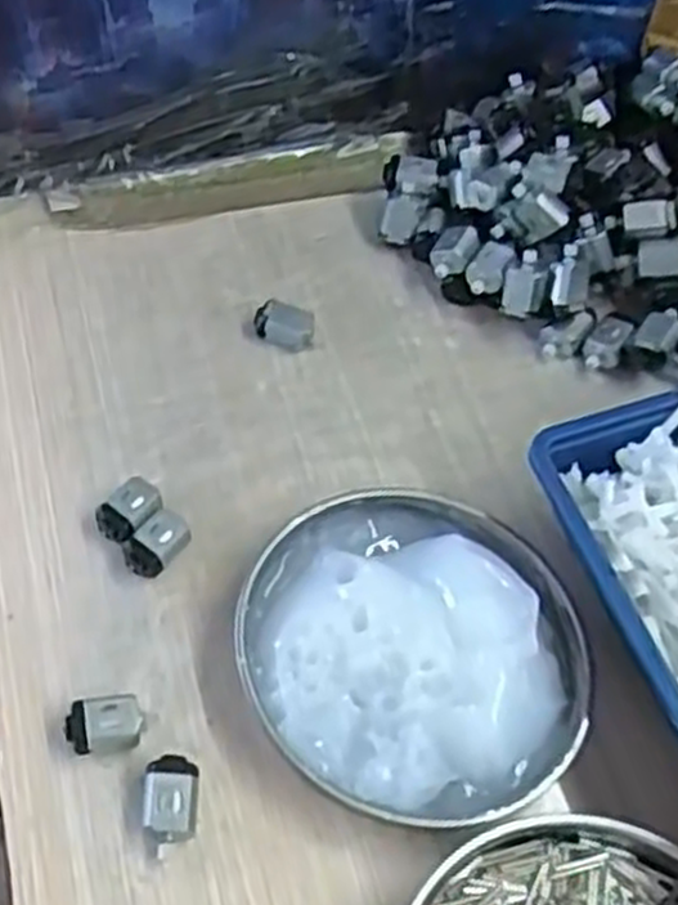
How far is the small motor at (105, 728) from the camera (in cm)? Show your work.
Endpoints: (64, 725), (145, 725)
Physical size ≈ 3.0 cm
Size in the image = 145 - 64 = 81 px
Focal length ≈ 1000 px
Depth = focal length * physical size / size in the image = 1000 * 3.0 / 81 = 37.0 cm
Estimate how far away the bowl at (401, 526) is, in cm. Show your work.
Endpoints: (235, 656), (592, 659)
Physical size ≈ 13.8 cm
Size in the image = sqrt((592 - 235)^2 + (659 - 656)^2) = 357 px
Depth = focal length * physical size / size in the image = 1000 * 13.8 / 357 = 38.7 cm
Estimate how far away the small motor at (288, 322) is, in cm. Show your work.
Endpoints: (254, 315), (313, 335)
Physical size ≈ 3.1 cm
Size in the image = sqrt((313 - 254)^2 + (335 - 315)^2) = 62 px
Depth = focal length * physical size / size in the image = 1000 * 3.1 / 62 = 50.0 cm
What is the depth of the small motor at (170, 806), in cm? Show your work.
Endpoints: (166, 754), (163, 858)
Physical size ≈ 3.7 cm
Size in the image = sqrt((166 - 163)^2 + (858 - 754)^2) = 104 px
Depth = focal length * physical size / size in the image = 1000 * 3.7 / 104 = 35.6 cm
